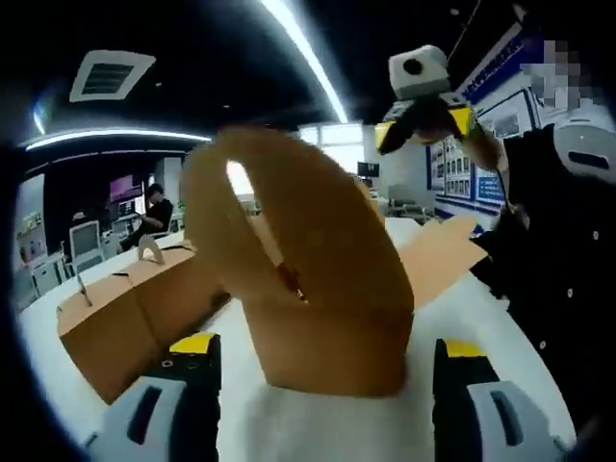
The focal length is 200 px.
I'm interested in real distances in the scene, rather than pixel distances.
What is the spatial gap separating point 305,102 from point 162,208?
2959 millimetres

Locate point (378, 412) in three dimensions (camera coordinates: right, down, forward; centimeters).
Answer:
(3.8, 11.4, 10.2)

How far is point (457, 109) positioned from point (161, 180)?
6338 millimetres

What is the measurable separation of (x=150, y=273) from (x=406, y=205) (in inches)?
156.88

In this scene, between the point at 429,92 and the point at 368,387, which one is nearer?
the point at 368,387

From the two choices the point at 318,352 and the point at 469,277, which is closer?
the point at 318,352

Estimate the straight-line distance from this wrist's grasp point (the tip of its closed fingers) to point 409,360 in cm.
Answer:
9.5

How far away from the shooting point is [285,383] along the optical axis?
4.96 inches

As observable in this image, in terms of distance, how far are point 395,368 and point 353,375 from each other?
0.03m

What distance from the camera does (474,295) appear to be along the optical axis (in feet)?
0.74

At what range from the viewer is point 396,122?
161mm

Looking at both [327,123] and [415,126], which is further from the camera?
[327,123]

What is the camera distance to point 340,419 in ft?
0.33

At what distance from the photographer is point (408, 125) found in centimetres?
17.0

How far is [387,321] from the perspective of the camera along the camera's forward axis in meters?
0.09

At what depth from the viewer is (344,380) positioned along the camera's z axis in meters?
0.11

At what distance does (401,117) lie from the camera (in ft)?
0.54

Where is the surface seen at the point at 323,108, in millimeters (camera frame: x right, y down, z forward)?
(16, -2719, 3324)

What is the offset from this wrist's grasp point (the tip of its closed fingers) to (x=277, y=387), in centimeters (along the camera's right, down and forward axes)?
(-3.3, 5.9, 0.4)

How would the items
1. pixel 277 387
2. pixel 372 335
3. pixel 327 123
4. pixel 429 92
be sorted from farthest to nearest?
1. pixel 327 123
2. pixel 429 92
3. pixel 277 387
4. pixel 372 335

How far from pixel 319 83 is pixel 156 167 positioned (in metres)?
5.02

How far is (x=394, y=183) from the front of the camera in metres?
4.05

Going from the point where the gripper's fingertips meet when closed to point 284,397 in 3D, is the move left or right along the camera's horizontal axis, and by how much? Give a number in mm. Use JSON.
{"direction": "left", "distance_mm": 26}

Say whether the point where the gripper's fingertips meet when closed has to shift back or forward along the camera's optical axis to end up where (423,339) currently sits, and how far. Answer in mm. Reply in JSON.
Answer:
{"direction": "forward", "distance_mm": 44}

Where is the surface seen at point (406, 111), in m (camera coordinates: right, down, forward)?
(0.090, -0.145, 0.169)

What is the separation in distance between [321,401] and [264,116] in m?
4.58

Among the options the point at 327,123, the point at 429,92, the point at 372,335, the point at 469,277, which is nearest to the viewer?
the point at 372,335
